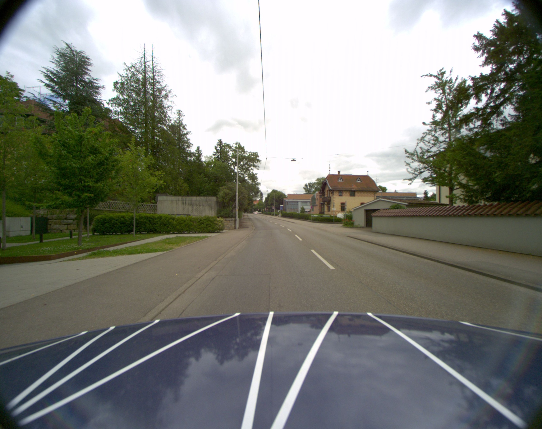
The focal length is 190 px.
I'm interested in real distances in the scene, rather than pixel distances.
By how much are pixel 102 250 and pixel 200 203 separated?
35.6ft

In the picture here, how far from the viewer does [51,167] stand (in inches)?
296

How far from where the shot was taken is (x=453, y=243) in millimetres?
8756

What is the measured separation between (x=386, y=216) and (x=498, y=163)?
7.20m

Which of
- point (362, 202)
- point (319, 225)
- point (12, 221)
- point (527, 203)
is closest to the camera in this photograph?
point (527, 203)

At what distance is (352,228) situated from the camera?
21.6m

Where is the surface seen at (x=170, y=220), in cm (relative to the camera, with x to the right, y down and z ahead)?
(-842, 28, 1578)

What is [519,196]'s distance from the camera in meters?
6.82

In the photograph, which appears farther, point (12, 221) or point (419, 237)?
point (12, 221)

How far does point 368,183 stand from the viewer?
47.2 metres

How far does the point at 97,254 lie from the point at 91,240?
5.34 meters

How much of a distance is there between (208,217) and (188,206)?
485 cm

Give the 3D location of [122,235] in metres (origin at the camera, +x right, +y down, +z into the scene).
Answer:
(-11.78, 1.52, 14.94)

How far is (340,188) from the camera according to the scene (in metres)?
44.6

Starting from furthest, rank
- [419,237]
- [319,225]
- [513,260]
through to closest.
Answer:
[319,225]
[419,237]
[513,260]

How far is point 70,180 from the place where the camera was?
8037mm

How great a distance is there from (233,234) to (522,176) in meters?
15.7

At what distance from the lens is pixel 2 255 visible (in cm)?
789

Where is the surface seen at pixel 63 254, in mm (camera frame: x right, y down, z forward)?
(-8681, 1568, 7926)

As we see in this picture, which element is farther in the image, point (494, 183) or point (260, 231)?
point (260, 231)

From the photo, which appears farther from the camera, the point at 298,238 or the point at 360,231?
the point at 360,231

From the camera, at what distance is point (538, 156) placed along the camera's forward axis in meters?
6.90

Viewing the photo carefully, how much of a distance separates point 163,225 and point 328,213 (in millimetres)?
39851
